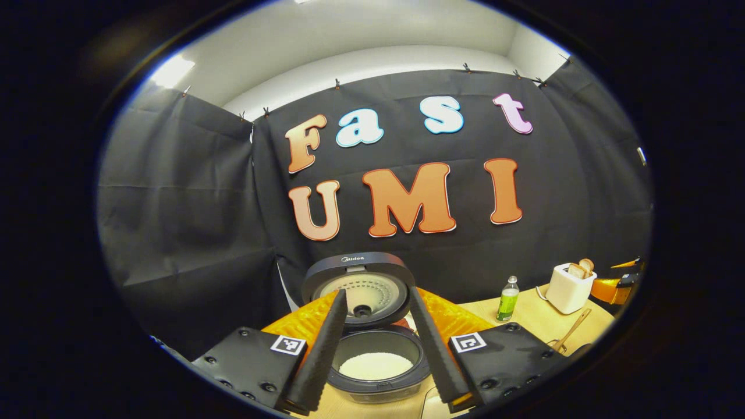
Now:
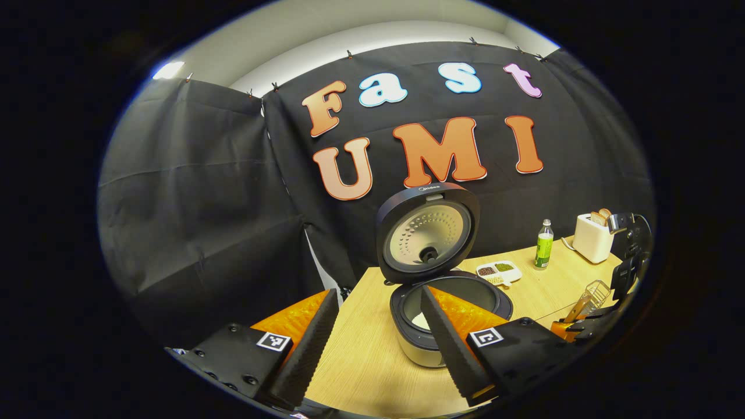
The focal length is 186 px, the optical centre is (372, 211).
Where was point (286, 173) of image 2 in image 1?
[263, 204]
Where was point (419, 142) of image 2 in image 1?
[387, 190]
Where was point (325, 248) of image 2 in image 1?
[294, 280]
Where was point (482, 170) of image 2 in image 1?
[451, 222]
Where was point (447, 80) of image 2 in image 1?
[427, 118]
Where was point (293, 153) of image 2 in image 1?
[273, 185]
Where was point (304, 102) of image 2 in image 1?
[287, 134]
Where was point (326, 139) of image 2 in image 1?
[302, 177]
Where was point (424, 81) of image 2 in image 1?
[402, 120]
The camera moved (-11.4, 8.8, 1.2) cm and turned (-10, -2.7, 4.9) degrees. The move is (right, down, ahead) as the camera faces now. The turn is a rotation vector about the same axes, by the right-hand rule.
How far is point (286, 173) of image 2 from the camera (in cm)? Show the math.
Match in image 1: (263, 204)
Lens distortion: too large to triangulate
Estimated depth ≈ 100.4 cm
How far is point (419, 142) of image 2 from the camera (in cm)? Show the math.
Match in image 1: (387, 190)
Lens distortion: too large to triangulate
Estimated depth ≈ 72.2 cm
